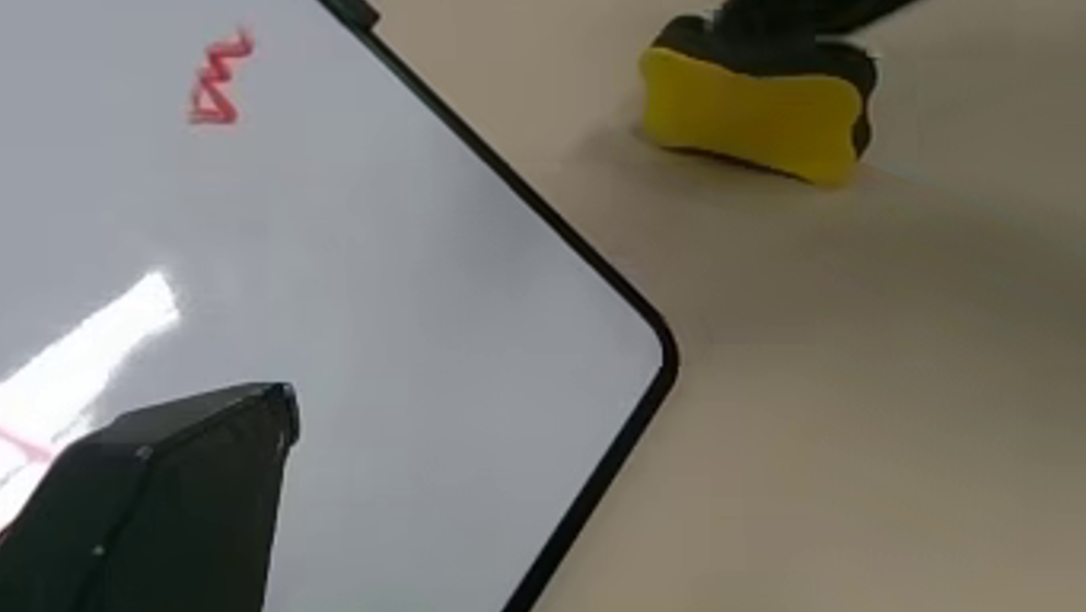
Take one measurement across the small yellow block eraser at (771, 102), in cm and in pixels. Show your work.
True size ~ 6.7 cm
Endpoints: (641, 81), (867, 119)
Apparent size = sqrt((867 - 641)**2 + (119 - 81)**2) = 229 px
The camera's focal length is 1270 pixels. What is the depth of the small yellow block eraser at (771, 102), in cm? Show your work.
Distance = focal length * true size / apparent size = 1270 * 6.7 / 229 = 37.2 cm
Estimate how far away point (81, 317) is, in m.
0.207
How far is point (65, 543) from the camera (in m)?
0.067
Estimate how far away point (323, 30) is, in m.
0.273
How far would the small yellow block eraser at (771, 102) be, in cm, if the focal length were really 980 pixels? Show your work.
Distance = focal length * true size / apparent size = 980 * 6.7 / 229 = 28.7 cm
